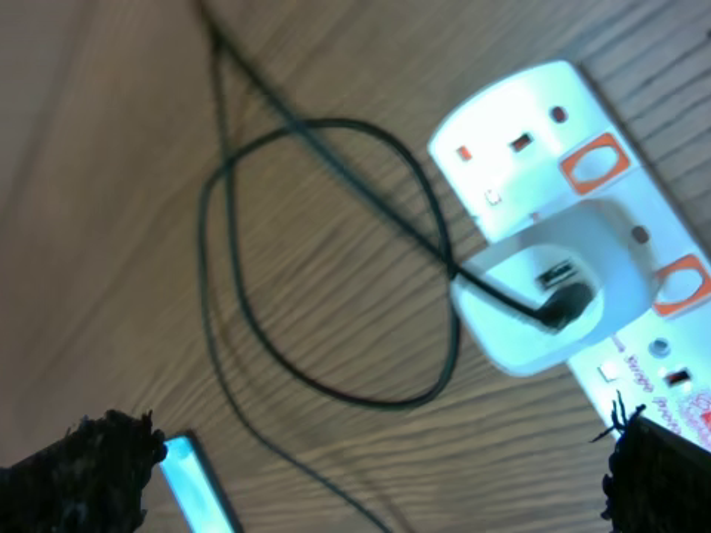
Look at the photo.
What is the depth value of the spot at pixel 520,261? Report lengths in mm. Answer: 167
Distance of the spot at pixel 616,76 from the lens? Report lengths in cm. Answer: 18.5
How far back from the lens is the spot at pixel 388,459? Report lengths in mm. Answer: 313
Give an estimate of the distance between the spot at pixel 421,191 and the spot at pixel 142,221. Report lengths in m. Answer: 0.265
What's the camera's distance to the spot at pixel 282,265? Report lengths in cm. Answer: 32.6
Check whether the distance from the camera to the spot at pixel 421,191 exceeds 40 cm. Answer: Nope.
